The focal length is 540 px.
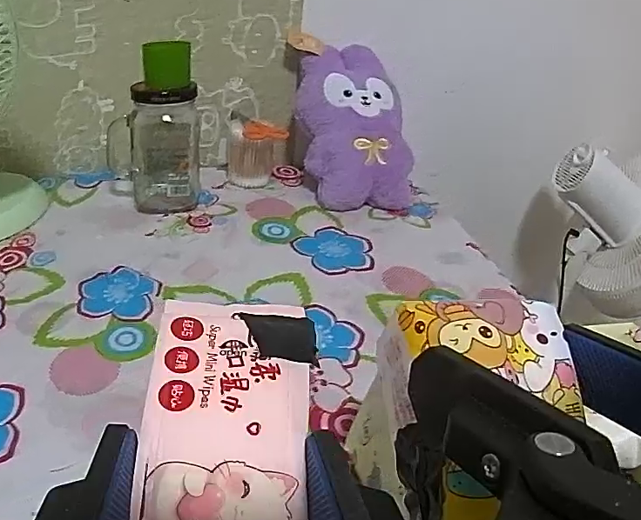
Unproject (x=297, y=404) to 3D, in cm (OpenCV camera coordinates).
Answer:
(-0.5, 3.4, 12.4)

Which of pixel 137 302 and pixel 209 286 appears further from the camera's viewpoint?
pixel 209 286

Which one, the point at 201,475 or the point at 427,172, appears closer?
the point at 201,475

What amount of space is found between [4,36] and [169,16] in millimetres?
254

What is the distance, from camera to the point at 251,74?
66.4cm

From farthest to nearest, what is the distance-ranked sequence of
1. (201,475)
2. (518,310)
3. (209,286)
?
(209,286), (518,310), (201,475)

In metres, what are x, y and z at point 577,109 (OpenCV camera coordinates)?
(0.459, -0.265, 0.840)

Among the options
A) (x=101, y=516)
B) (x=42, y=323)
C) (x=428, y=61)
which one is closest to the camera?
(x=101, y=516)

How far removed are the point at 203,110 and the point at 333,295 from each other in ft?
1.107

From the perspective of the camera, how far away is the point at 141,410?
0.331m

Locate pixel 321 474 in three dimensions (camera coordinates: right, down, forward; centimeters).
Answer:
(0.1, 4.2, 10.0)

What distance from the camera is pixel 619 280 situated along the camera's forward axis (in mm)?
736

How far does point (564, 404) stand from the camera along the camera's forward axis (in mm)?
119

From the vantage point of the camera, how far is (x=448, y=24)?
27.66 inches

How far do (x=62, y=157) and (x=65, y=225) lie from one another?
0.524 ft

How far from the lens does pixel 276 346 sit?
13.5cm

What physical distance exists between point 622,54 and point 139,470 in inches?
39.79

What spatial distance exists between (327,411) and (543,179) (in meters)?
0.714

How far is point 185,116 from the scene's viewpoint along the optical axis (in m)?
0.531

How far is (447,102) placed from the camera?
764 millimetres

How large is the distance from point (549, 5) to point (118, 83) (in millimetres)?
653

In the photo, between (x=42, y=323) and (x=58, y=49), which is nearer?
(x=42, y=323)

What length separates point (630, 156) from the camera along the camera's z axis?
3.046ft
